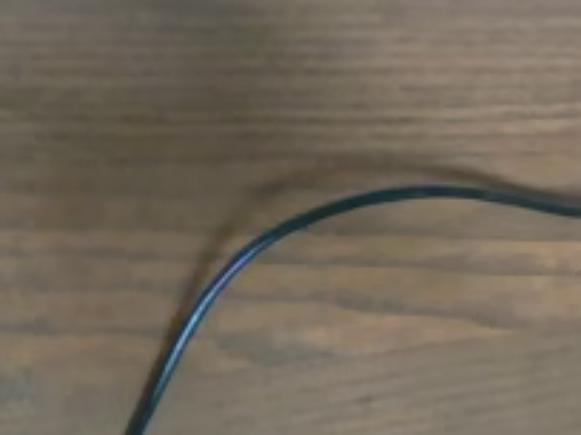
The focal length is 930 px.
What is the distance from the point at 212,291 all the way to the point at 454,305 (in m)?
0.088

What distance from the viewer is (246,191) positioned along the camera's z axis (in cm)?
33.4

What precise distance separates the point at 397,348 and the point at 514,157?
91 mm

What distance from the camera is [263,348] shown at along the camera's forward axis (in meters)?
0.317

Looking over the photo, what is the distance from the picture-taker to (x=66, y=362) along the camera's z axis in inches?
12.01

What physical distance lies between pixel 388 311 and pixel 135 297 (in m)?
0.087

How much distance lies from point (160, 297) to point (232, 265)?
26mm

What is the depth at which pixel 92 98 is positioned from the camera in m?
0.335

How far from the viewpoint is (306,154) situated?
342mm

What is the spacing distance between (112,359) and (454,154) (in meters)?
0.147

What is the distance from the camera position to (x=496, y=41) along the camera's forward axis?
14.69 inches

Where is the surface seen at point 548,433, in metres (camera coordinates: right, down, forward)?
(0.094, 0.079, 0.325)

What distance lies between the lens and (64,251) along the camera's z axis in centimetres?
31.7

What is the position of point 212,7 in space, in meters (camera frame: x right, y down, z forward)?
(-0.027, -0.076, 0.355)

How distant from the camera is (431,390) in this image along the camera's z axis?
0.322 m

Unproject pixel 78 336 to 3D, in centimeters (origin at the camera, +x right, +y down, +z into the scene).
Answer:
(-6.8, 3.9, 30.8)

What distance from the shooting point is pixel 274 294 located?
324 millimetres
